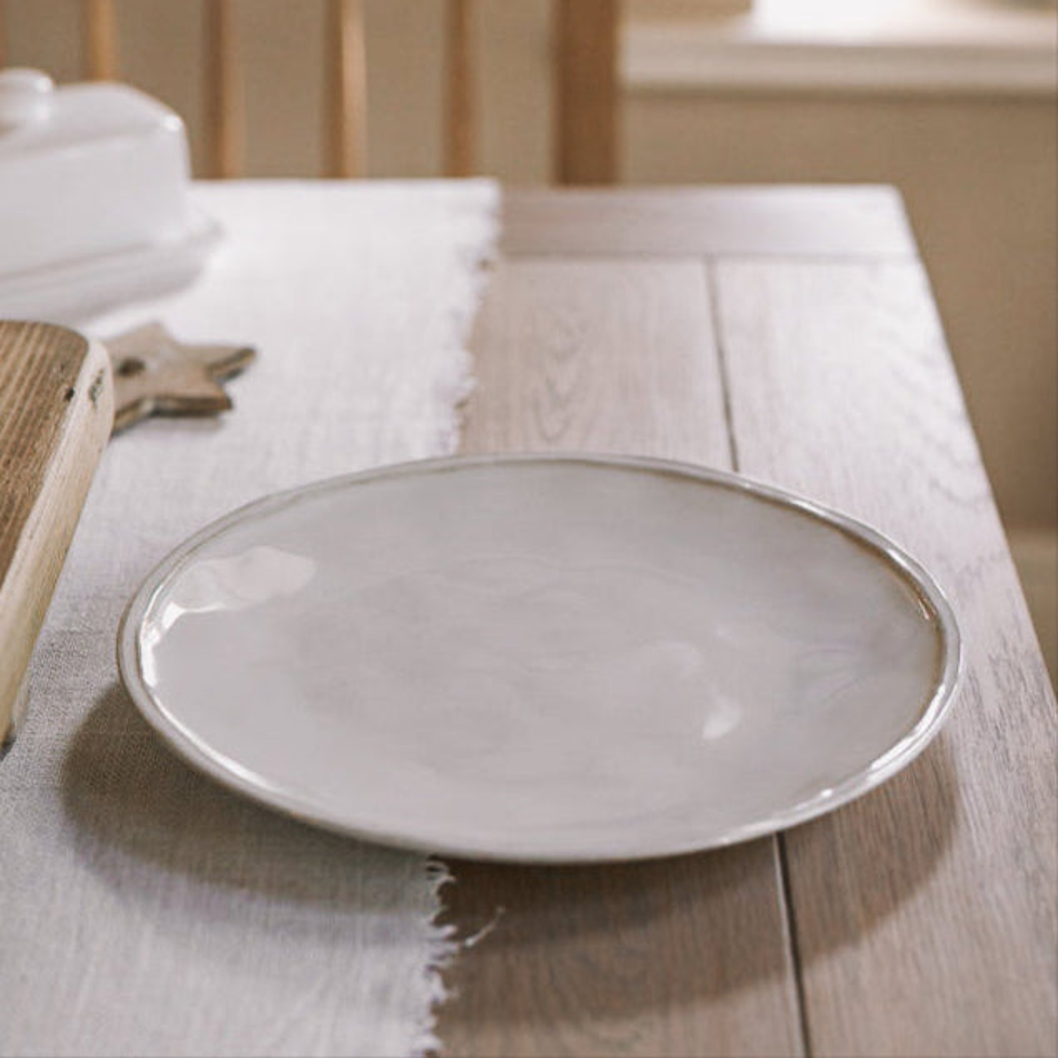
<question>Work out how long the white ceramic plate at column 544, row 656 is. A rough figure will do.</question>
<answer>approximately 0.29 metres</answer>
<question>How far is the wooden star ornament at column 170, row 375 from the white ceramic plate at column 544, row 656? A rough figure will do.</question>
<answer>approximately 0.31 metres</answer>
